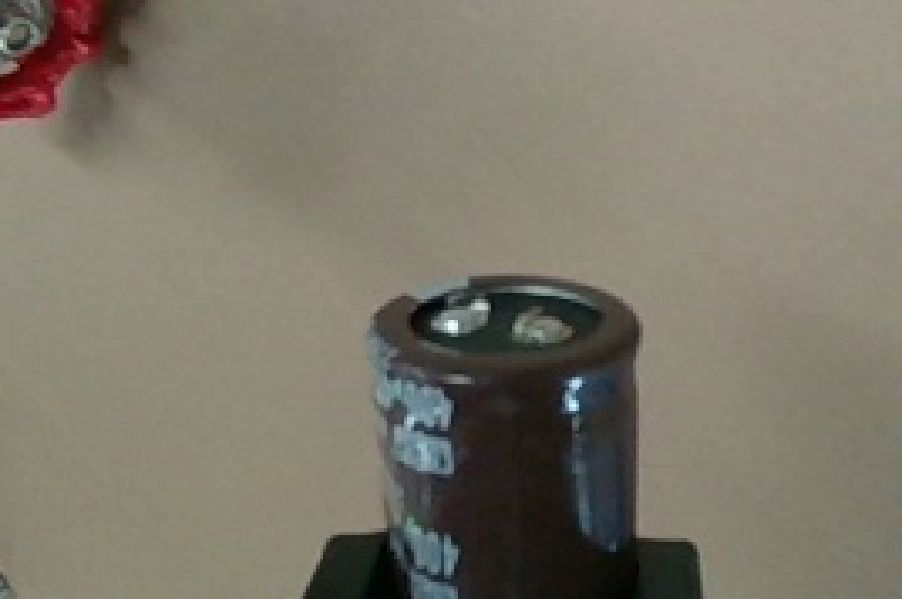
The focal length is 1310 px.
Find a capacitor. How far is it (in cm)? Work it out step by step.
Pixel: (506, 573)
Endpoints: (402, 575), (637, 575)
Size in pixels = 637 − 402 = 235 px
True size ≈ 2.6 cm
Depth = focal length × true size / size in pixels = 1310 × 2.6 / 235 = 14.5 cm
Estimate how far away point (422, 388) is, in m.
0.134
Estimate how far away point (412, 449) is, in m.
0.137
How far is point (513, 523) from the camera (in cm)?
13.6
